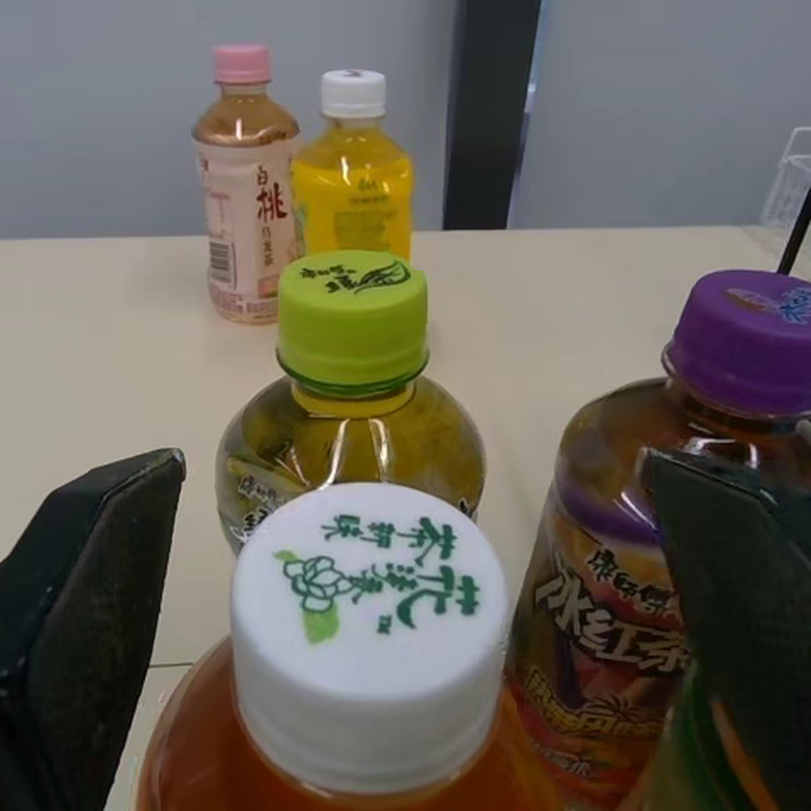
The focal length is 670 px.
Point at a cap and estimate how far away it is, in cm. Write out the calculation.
Location: (372, 595)
Edges: (232, 626), (503, 651)
Span in pixels = sqrt((503 - 232)**2 + (651 - 626)**2) = 272 px
Physical span ~ 2.6 cm
Depth = focal length * physical span / span in pixels = 670 * 2.6 / 272 = 6.4 cm
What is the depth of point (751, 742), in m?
0.073
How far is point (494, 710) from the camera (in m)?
0.069
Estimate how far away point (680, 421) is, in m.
0.133
